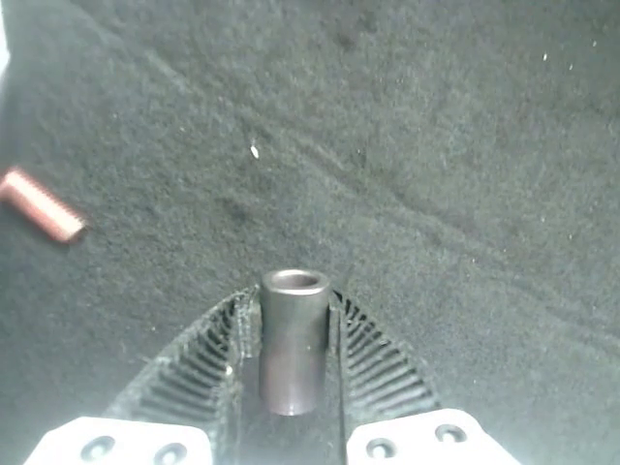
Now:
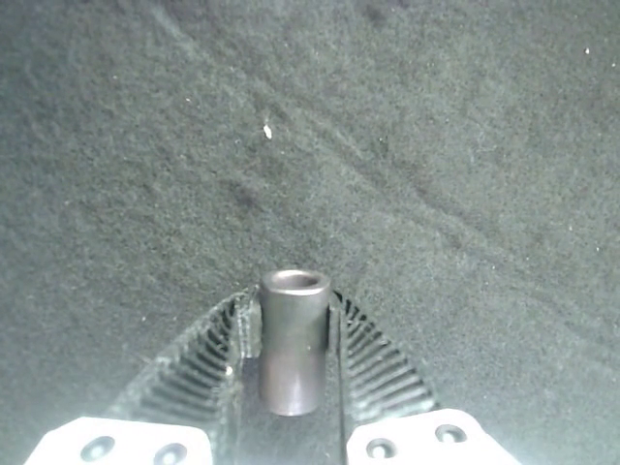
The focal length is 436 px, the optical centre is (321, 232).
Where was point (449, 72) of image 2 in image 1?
[418, 86]
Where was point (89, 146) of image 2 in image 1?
[96, 178]
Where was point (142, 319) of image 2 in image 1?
[152, 329]
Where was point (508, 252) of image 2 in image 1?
[485, 245]
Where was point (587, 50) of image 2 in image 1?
[545, 56]
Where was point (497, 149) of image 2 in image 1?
[467, 152]
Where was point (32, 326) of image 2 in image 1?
[54, 342]
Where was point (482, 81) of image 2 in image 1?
[449, 92]
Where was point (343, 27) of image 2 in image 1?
[317, 54]
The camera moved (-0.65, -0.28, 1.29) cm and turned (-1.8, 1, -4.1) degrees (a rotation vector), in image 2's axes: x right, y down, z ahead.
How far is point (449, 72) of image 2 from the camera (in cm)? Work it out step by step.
In image 1: (418, 86)
Lens distortion: small
Without the rotation = (418, 86) rotated by (1.8, -1, 4.1) degrees = (422, 78)
Parallax in x = 422 - 449 = -27 px
Pixels from centre = 422 - 321 = 101 px
Depth = (focal length · move right - pixels from centre · move ahead) / parallax = (436 · (-0.65) - 101 · 1.29) / (-27) = (-283.4 - 130.29) / (-27) = -413.69 / (-27) = 15.3 cm
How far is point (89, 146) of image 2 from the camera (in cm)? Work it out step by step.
In image 1: (96, 178)
Lens distortion: small
Without the rotation = (96, 178) rotated by (1.8, -1, 4.1) degrees = (90, 147)
Parallax in x = 90 - 89 = 1 px, too small to triangulate
Estimated depth ≈ 12.8 cm
